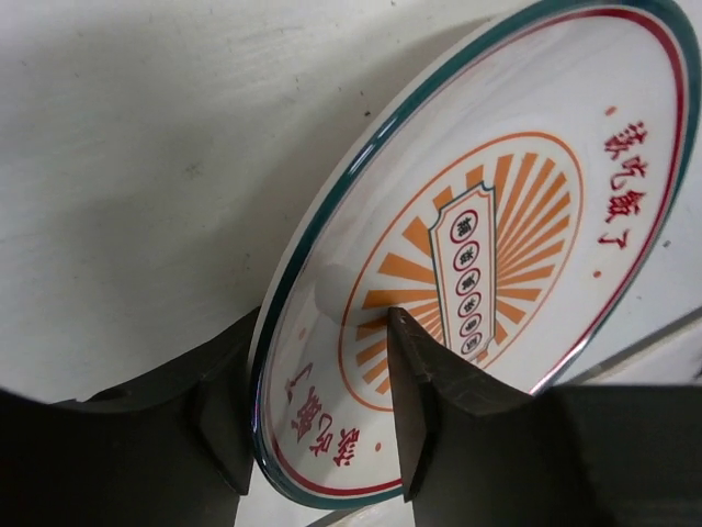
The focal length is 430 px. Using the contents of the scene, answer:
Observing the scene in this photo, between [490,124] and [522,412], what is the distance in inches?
3.97

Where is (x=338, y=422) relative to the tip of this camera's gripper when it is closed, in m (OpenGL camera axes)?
(0.004, -0.039, -0.006)

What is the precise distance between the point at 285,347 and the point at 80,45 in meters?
0.085

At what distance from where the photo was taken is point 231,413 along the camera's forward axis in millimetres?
101

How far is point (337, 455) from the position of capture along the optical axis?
0.528 feet

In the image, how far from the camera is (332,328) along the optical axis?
13.3 centimetres

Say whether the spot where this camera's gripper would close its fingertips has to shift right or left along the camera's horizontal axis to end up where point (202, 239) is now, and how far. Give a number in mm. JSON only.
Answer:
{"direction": "left", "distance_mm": 34}

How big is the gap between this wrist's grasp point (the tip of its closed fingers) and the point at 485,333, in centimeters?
7.4

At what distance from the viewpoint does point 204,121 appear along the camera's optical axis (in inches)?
4.12

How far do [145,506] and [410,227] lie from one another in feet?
0.312

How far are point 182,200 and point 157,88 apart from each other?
0.028 m

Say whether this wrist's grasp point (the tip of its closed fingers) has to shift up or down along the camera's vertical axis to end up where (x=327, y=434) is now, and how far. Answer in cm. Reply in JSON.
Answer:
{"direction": "down", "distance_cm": 4.3}

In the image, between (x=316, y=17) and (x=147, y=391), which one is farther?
(x=316, y=17)

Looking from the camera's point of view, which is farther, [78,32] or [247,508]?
[247,508]

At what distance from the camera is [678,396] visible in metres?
0.033

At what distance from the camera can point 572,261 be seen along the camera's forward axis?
183 millimetres

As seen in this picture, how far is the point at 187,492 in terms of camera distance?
0.074 m

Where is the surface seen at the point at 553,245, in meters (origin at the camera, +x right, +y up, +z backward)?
(0.084, 0.009, -0.171)

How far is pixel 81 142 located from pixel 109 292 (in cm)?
4.2

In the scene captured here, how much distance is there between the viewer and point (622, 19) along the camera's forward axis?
117 millimetres

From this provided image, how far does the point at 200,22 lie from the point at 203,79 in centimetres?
1.2

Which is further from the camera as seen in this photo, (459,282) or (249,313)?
(459,282)

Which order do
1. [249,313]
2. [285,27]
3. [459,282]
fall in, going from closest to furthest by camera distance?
[285,27] → [249,313] → [459,282]

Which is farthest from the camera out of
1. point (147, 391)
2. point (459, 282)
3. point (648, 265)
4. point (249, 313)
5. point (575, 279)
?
point (648, 265)

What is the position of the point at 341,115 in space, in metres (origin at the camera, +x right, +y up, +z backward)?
(0.000, 0.042, -0.119)

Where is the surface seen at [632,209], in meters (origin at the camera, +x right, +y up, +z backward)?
(0.119, 0.024, -0.175)

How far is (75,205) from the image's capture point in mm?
103
